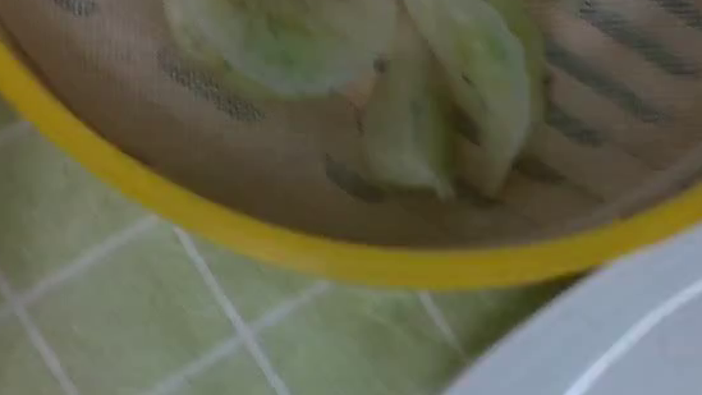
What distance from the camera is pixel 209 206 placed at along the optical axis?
0.813 ft

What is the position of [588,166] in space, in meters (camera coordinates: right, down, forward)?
(0.061, -0.008, 0.293)

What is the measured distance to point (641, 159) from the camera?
29.1 cm

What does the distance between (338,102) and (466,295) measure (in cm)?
6.8

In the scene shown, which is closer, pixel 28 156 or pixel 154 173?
pixel 154 173

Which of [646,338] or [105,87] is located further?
[646,338]

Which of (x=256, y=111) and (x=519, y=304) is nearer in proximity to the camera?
(x=256, y=111)

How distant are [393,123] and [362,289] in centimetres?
5.7

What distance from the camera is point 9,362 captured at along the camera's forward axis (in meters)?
0.31

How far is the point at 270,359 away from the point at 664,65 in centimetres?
13.0

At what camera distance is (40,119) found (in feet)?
0.82

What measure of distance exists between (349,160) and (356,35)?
31 mm

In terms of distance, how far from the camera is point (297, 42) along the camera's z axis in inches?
11.19

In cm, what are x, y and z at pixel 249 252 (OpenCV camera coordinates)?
(-2.2, 1.2, 25.1)

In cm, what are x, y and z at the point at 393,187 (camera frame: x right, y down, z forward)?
(1.0, -0.2, 27.4)

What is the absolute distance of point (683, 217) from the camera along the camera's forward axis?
24.9 centimetres

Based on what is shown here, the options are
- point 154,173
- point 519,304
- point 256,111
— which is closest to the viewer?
point 154,173

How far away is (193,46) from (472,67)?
6.7 centimetres

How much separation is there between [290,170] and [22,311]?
0.298 ft

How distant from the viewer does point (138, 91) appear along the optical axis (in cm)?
27.7

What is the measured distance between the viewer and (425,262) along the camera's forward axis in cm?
24.6

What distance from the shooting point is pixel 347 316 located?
314 mm

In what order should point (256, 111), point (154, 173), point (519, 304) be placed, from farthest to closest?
point (519, 304) > point (256, 111) > point (154, 173)
